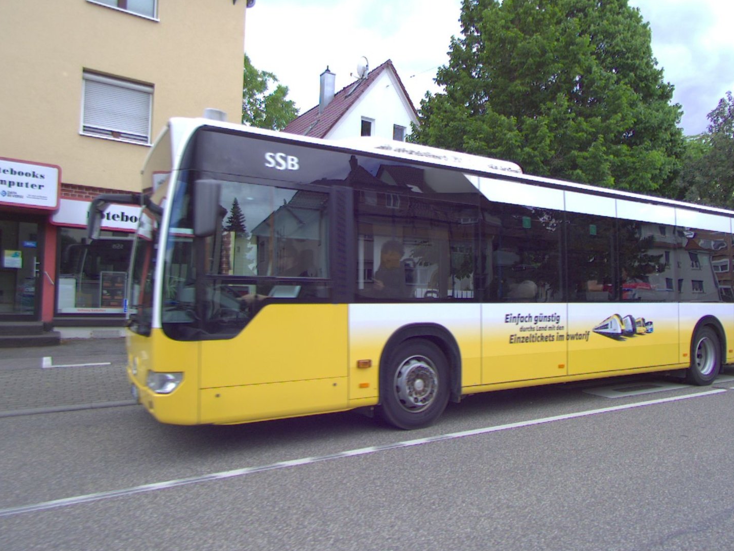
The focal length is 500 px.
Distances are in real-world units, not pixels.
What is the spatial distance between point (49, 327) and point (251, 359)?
8.34 metres

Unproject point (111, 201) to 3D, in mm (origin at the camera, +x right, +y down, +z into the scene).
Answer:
(-5714, -1594, 11081)

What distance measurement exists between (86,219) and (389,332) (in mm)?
8579

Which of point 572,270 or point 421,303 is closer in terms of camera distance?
point 421,303

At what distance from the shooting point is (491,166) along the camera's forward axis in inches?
249

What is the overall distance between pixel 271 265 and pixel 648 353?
19.7ft

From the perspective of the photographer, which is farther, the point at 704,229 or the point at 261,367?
the point at 704,229

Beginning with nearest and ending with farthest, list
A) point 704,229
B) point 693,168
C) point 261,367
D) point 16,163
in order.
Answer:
point 261,367, point 704,229, point 16,163, point 693,168

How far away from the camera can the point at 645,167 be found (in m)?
13.4

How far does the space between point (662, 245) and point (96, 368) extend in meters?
12.0

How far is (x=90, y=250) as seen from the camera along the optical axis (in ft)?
53.3

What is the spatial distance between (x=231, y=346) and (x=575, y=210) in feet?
15.9

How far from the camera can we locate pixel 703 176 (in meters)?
14.8

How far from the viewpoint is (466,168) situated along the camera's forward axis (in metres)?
5.84

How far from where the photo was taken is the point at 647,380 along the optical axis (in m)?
8.66

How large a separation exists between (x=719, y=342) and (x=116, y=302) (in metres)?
12.5

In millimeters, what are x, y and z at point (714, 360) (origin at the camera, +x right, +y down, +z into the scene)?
(6062, 1426, 8935)

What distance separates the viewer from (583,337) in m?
6.74

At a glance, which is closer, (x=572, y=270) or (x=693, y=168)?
(x=572, y=270)

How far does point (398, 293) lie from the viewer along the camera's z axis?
5.33m

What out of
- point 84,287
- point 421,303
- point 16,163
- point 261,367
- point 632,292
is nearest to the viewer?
point 261,367

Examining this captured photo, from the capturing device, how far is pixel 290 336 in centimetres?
467

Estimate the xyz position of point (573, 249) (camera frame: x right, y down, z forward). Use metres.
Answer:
(4.16, -0.51, 10.30)
